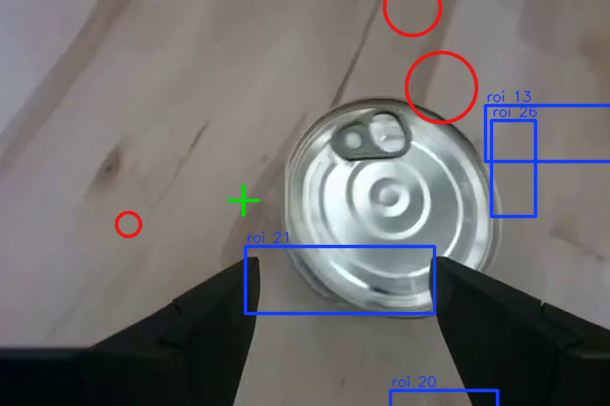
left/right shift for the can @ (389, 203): right: 1.8 centimetres
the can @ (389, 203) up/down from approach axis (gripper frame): up: 0.9 centimetres
